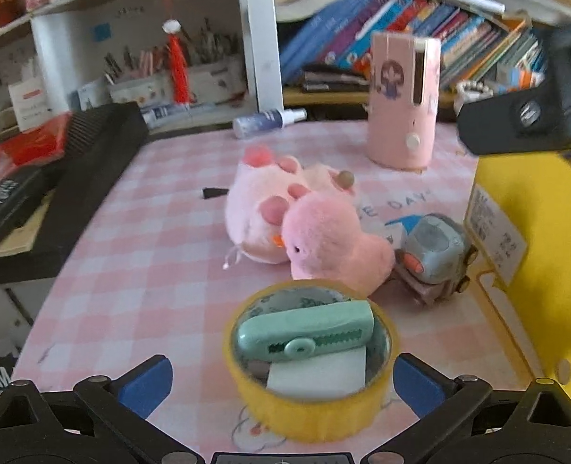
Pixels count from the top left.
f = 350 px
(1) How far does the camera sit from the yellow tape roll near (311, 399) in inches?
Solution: 5.7
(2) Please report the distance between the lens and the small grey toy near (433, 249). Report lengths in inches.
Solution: 8.0
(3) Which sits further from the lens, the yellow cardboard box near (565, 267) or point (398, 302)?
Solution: point (398, 302)
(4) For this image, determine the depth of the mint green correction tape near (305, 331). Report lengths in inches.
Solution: 6.6
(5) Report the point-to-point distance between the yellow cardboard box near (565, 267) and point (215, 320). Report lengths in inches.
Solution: 9.3
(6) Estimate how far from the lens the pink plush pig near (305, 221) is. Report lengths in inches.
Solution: 7.9
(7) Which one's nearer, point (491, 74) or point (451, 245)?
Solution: point (451, 245)
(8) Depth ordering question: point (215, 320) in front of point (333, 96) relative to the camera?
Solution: yep
